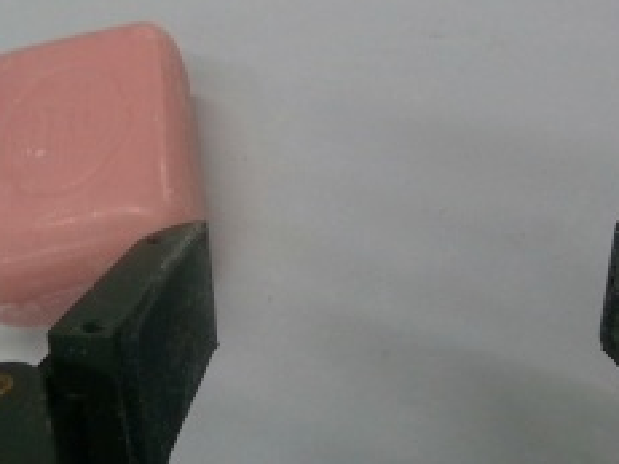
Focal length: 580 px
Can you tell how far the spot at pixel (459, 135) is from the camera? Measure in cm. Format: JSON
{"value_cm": 15.7}
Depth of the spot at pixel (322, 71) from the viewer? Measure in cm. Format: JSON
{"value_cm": 17.8}
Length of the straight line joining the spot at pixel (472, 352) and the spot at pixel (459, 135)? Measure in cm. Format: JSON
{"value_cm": 6.1}
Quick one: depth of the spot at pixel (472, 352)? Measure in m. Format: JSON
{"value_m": 0.127}
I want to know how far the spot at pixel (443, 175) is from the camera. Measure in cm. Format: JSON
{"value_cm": 15.1}
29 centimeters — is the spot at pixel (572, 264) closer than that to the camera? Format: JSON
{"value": true}
